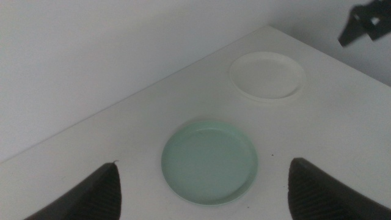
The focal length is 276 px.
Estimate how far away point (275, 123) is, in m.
0.611
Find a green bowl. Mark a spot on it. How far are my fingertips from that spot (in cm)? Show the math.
Where the fingertips would meet: at (206, 178), depth ≈ 11.9 cm
Green bowl: at (210, 162), depth ≈ 55.0 cm
Forward = object depth − fingertip depth = 55.0 − 11.9 = 43.1 cm
Right of the fingertips ≈ 1.9 cm
Down from the fingertips ≈ 7.3 cm
Straight-line distance = √(forward² + right² + down²) = √(43.1² + 1.9² + 7.3²) = 43.8 cm
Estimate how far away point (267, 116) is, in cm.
62.4
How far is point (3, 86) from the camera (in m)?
0.492
